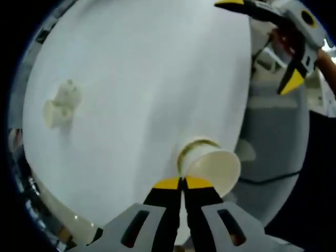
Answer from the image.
Query: is the tapered round paper cup @ [210, 165] nearer to camera compared to the round white table @ [136, 79]
(yes/no)
Result: yes
Query: Please compare the spot at pixel [192, 163] and the spot at pixel [213, 88] and say which is nearer to the camera.
Result: the spot at pixel [192, 163]
Query: Please report the distance between the lens and the spot at pixel [237, 48]. A rough figure will do.
Result: approximately 214 millimetres
Query: I'd like the distance from the camera to the spot at pixel [138, 123]. A rough figure will do.
Result: approximately 229 millimetres
Query: the depth at the spot at pixel [114, 194]? A rough figure will do.
Result: approximately 245 millimetres
Query: What is the distance between the camera and the spot at pixel [143, 59]? A rough figure will do.
Result: approximately 216 millimetres
